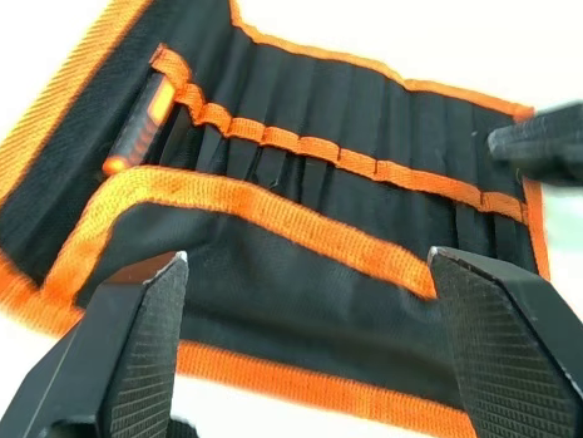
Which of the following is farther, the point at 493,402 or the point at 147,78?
the point at 147,78

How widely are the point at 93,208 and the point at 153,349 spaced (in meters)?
0.078

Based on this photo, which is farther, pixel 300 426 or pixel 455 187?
pixel 455 187

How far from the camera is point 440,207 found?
202 millimetres

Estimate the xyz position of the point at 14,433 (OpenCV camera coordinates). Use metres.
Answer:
(-0.031, 0.024, 0.054)

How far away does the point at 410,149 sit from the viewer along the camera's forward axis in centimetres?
21.4

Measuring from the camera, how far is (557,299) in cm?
7.3

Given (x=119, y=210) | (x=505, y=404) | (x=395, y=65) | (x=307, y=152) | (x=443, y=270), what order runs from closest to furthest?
1. (x=505, y=404)
2. (x=443, y=270)
3. (x=119, y=210)
4. (x=307, y=152)
5. (x=395, y=65)

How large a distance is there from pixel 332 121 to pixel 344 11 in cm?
9.7

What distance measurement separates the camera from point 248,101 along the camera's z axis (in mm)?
202

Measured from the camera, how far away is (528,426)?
0.067 m

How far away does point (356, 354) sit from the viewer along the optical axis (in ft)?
0.506

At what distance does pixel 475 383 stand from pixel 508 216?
13.8 centimetres

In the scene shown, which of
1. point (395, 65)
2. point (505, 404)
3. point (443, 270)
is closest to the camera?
point (505, 404)

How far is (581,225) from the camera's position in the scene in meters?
0.221

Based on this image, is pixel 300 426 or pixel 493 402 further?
pixel 300 426

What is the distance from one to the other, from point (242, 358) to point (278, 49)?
0.145 metres

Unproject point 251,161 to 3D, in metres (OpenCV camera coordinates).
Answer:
(-0.015, -0.022, 0.185)

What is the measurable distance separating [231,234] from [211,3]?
4.10 inches

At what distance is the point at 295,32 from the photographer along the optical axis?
0.255 meters

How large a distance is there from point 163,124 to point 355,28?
14.3 cm

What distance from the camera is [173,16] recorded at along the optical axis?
0.181 metres

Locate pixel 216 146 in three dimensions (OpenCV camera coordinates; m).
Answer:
(-0.028, -0.027, 0.182)
